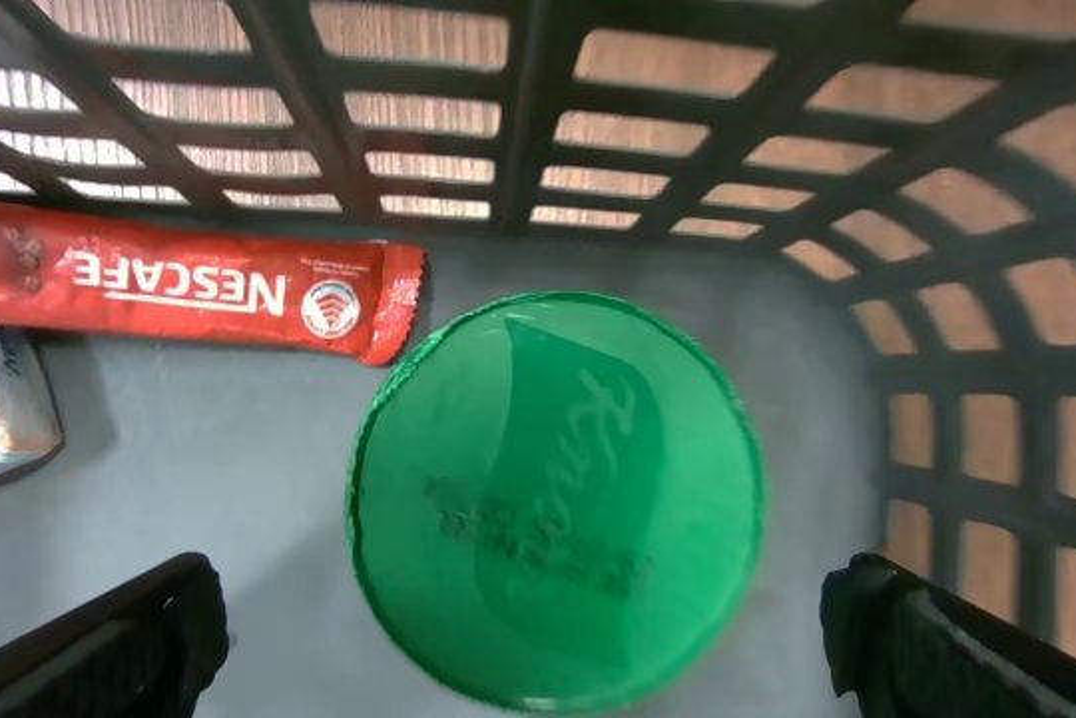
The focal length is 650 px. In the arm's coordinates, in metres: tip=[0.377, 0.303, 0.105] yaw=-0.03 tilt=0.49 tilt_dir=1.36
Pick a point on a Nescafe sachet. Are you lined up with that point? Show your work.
Nescafe sachet: at (154, 280)
Where the gripper would land: (525, 582)
Gap right in the image ≈ -0.085 m
Gap up in the image ≈ 0.052 m
Image right, in the arm's axes = (cos(yaw), sin(yaw)) = (cos(-0.03), sin(-0.03)) = (1.000, -0.030)
Image up, in the arm's axes = (-sin(yaw), cos(yaw)) = (0.030, 1.000)
Move = gap right × image right + gap up × image up = -0.085 × (1.000, -0.030) + 0.052 × (0.030, 1.000) = (-0.083, 0.055) m
Goal = tip + move = (0.377, 0.303) + (-0.083, 0.055) = (0.294, 0.358) m
Distance to move = √((-0.083)² + 0.055²) = 0.100 m
Lined up (within 0.02 m)? 0.100 ≥ 0.02, so no
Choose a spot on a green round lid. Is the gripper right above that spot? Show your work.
Green round lid: at (556, 497)
Where the gripper would land: (525, 582)
Gap right in the image ≈ 0.005 m
Gap up in the image ≈ 0.012 m
Image right, in the arm's axes = (cos(yaw), sin(yaw)) = (cos(-0.03), sin(-0.03)) = (1.000, -0.030)
Image up, in the arm's axes = (-sin(yaw), cos(yaw)) = (0.030, 1.000)
Move = gap right × image right + gap up × image up = 0.005 × (1.000, -0.030) + 0.012 × (0.030, 1.000) = (0.005, 0.012) m
Goal = tip + move = (0.377, 0.303) + (0.005, 0.012) = (0.382, 0.315) m
Distance to move = √(0.005² + 0.012²) = 0.013 m
Lined up (within 0.02 m)? 0.013 < 0.02, so yes
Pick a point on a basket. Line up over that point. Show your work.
Basket: at (552, 100)
Where the gripper would land: (525, 582)
Gap right in the image ≈ 0.003 m
Gap up in the image ≈ 0.075 m
Image right, in the arm's axes = (cos(yaw), sin(yaw)) = (cos(-0.03), sin(-0.03)) = (1.000, -0.030)
Image up, in the arm's axes = (-sin(yaw), cos(yaw)) = (0.030, 1.000)
Move = gap right × image right + gap up × image up = 0.003 × (1.000, -0.030) + 0.075 × (0.030, 1.000) = (0.005, 0.075) m
Goal = tip + move = (0.377, 0.303) + (0.005, 0.075) = (0.382, 0.378) m
Distance to move = √(0.005² + 0.075²) = 0.075 m
Lined up before the move (within 0.02 m)? 0.075 ≥ 0.02, so no
